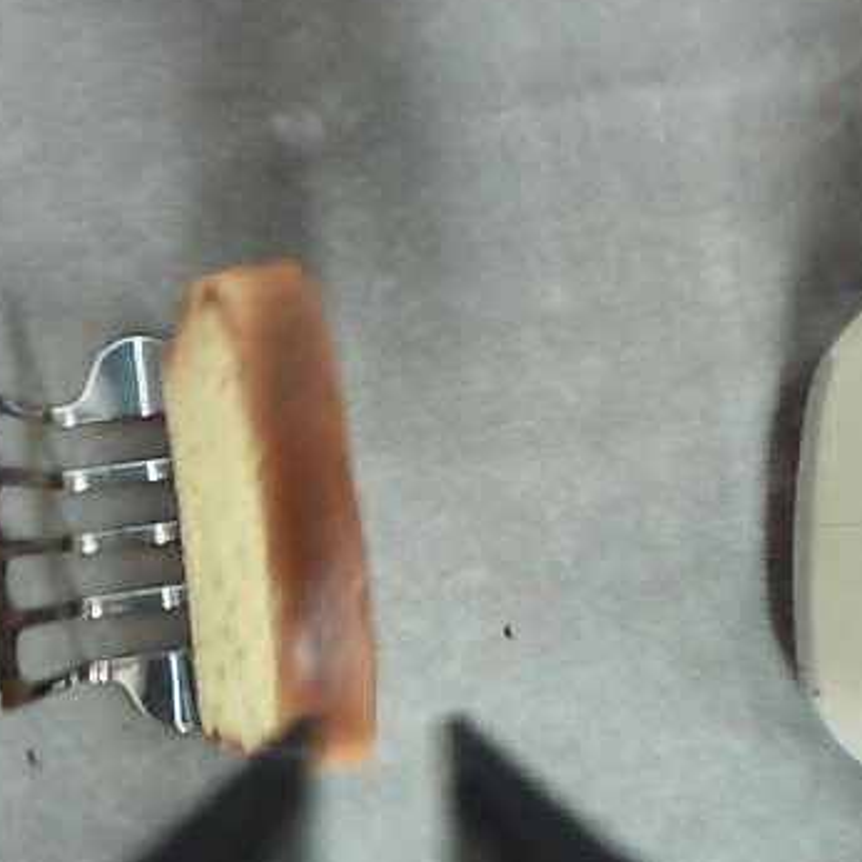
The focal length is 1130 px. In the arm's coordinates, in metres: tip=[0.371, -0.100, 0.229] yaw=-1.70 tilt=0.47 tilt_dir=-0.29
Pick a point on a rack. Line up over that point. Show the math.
Rack: at (78, 544)
Spot straight below the gripper: (344, 708)
Error right in the image ~ -0.074 m
Error up in the image ~ 0.042 m
Image right, in the arm's axes = (cos(yaw), sin(yaw)) = (cos(-1.70), sin(-1.70)) = (-0.129, -0.992)
Image up, in the arm's axes = (-sin(yaw), cos(yaw)) = (0.992, -0.129)
Move = error right * image right + error up * image up = -0.074 * (-0.129, -0.992) + 0.042 * (0.992, -0.129) = (0.051, 0.068) m
Target = tip + move = (0.371, -0.100) + (0.051, 0.068) = (0.422, -0.032) m
Length of the move = sqrt(0.051**2 + 0.068**2) = 0.085 m
Lined up already (within 0.02 m)? 0.085 >= 0.02, so no
